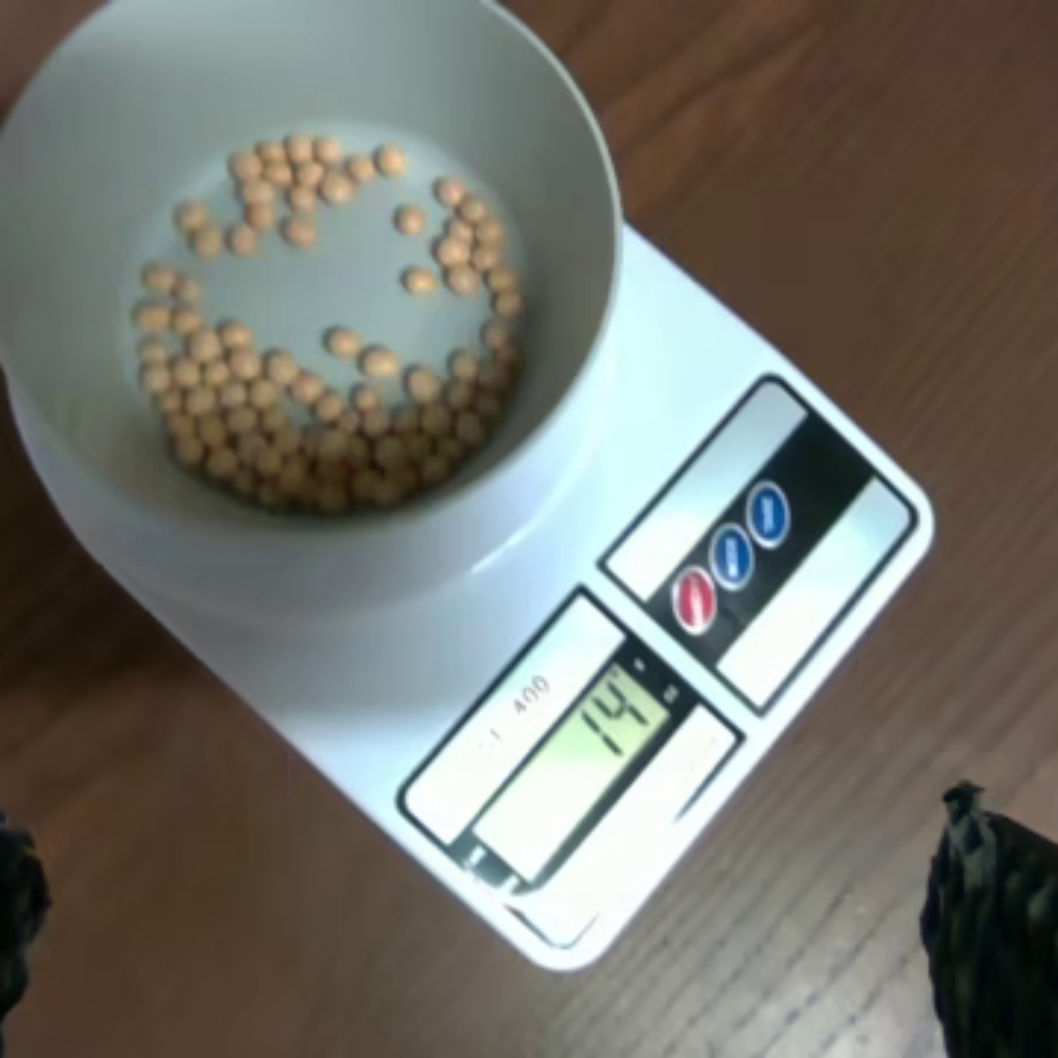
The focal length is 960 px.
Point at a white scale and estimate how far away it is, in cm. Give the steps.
Position in the image: (542, 715)
Endpoints: (337, 782), (754, 335)
Size in pixels = √((754 - 337)² + (782 - 335)²) = 611 px
Physical size ≈ 15.0 cm
Distance from the camera = focal length × physical size / size in pixels = 960 × 15.0 / 611 = 23.6 cm
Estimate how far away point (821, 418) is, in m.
0.242
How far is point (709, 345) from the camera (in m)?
0.242
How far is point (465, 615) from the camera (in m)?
0.227
